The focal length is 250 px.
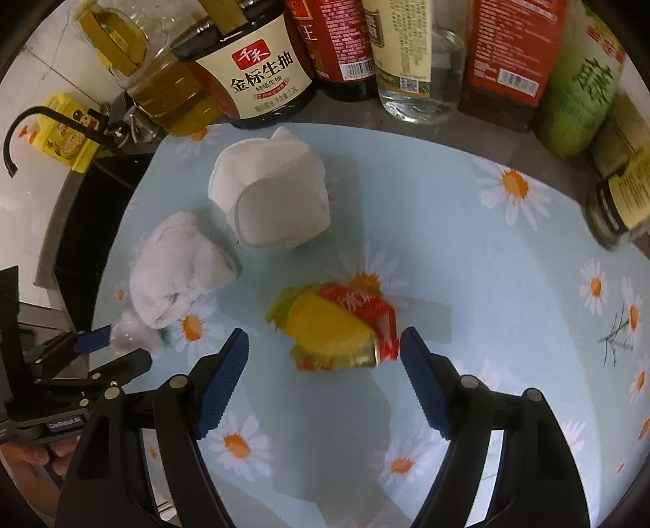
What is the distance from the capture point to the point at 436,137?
153 millimetres

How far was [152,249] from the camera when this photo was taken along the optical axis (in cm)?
14.1

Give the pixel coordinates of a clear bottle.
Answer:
(418, 61)

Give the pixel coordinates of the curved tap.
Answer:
(57, 113)

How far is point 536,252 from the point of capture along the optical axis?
0.388 ft

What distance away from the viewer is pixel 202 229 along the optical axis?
0.627 ft

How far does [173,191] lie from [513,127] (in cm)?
32.4

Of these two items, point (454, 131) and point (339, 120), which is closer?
point (454, 131)

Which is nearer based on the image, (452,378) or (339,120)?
(452,378)

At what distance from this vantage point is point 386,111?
0.555 ft

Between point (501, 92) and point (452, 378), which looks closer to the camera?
point (452, 378)

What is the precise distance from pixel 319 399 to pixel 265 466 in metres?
0.073

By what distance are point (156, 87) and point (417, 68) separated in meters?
0.241

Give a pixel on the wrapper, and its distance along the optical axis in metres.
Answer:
(336, 329), 0.124 metres

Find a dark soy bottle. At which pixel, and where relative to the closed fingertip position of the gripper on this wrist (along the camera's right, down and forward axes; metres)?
(248, 68), offset (-0.055, -0.183, 0.003)

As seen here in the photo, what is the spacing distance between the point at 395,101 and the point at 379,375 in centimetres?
18.5

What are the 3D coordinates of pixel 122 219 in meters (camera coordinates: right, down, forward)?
(-0.253, -0.063, 0.237)

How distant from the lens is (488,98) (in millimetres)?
121

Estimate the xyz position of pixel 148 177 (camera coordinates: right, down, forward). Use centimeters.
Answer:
(-21.7, -11.5, 23.9)

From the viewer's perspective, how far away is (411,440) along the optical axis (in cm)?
11.7

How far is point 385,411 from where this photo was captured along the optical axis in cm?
12.6
